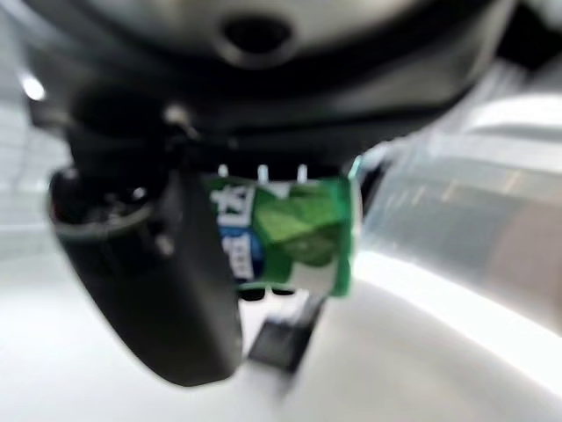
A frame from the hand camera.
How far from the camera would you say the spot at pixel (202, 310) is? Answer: The camera is 2.8 inches from the spot at pixel (202, 310).
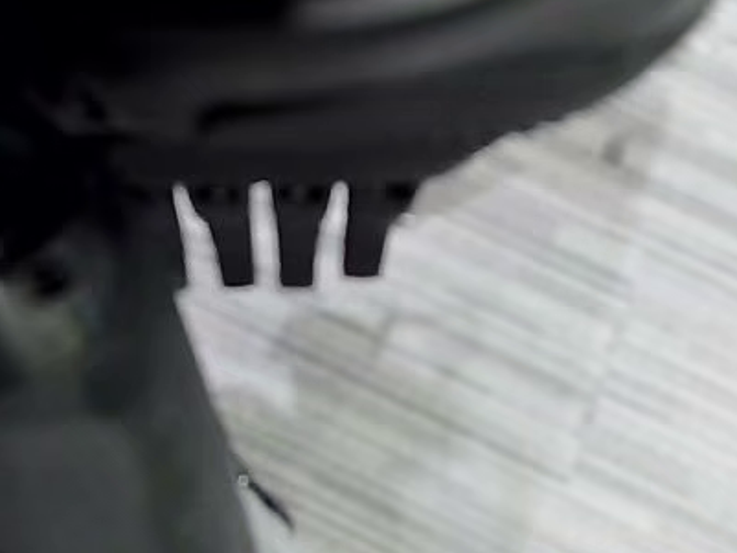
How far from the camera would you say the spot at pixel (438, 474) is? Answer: The camera is 23.5 inches from the spot at pixel (438, 474).
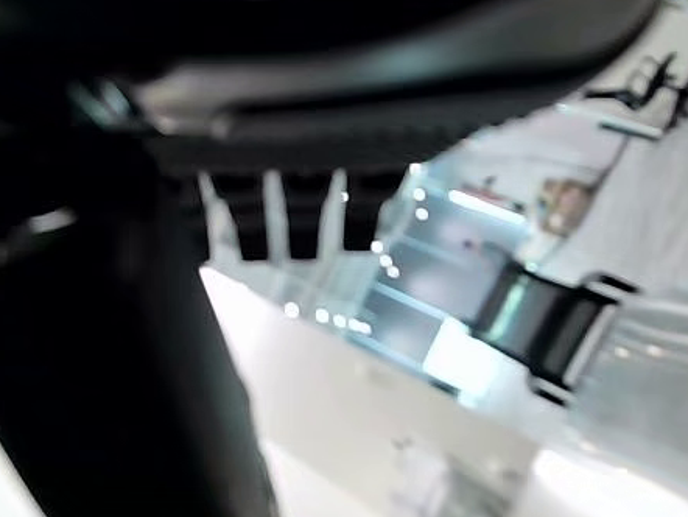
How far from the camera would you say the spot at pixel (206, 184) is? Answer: The camera is 4.0 inches from the spot at pixel (206, 184).
